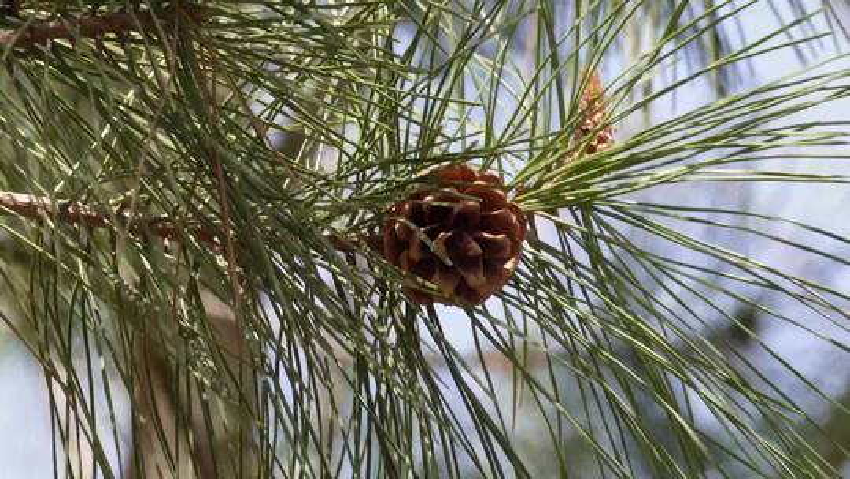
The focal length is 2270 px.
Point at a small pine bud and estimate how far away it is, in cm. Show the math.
Pixel: (592, 120)
Edge pixels: (592, 153), (594, 73)
Size in the image = √((594 - 592)² + (153 - 73)²) = 80 px
Physical size ≈ 3.6 cm
Depth = focal length · physical size / size in the image = 2270 · 3.6 / 80 = 102.2 cm
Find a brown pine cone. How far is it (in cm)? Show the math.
Pixel: (457, 237)
Edge pixels: (405, 270), (509, 200)
Size in the image = √((509 - 405)² + (270 - 200)²) = 125 px
Physical size ≈ 5.1 cm
Depth = focal length · physical size / size in the image = 2270 · 5.1 / 125 = 92.6 cm
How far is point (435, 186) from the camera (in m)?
0.923
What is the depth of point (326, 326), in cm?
89.1
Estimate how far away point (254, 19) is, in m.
0.927
